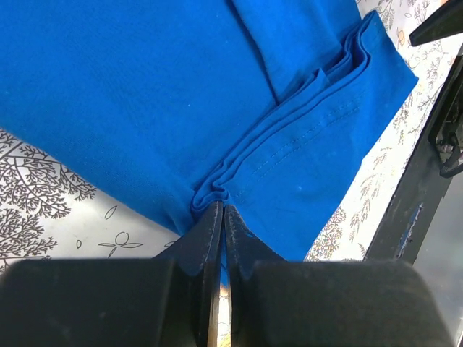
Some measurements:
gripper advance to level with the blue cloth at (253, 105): 5.7 centimetres.
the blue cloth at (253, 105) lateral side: Right.
